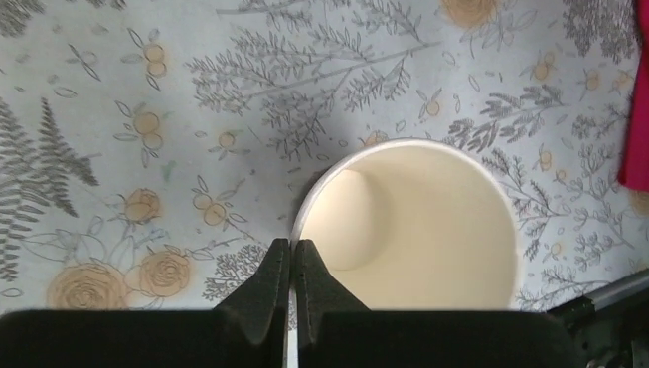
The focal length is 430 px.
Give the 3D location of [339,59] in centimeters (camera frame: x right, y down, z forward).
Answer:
(0.8, -7.3, 25.3)

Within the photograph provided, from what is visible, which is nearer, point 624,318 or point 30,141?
point 30,141

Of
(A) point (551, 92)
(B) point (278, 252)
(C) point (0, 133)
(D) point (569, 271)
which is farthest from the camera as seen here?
(D) point (569, 271)

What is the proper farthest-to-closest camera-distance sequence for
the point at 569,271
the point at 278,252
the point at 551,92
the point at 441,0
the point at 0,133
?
the point at 569,271, the point at 551,92, the point at 441,0, the point at 0,133, the point at 278,252

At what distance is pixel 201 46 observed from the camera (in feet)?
0.74

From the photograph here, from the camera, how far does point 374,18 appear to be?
0.26 meters

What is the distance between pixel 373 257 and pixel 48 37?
7.69 inches

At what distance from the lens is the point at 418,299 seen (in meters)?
0.19

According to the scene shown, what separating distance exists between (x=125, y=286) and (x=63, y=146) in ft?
0.27

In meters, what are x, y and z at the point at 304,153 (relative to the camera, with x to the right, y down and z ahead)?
(-0.012, -0.018, 0.252)

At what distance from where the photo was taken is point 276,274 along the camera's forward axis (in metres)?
0.11

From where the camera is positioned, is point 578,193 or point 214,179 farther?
point 578,193

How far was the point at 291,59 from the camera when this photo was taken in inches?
9.60

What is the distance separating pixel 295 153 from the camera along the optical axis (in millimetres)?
250

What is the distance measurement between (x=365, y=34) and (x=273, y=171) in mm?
99

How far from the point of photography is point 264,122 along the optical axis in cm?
24.2

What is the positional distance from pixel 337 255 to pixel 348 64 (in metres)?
0.11

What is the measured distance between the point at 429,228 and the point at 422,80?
0.12 m

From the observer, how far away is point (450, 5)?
27.4 centimetres

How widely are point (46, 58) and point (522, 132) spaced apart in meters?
0.29

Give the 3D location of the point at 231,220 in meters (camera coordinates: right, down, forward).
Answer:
(-0.054, 0.021, 0.242)

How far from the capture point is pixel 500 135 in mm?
297
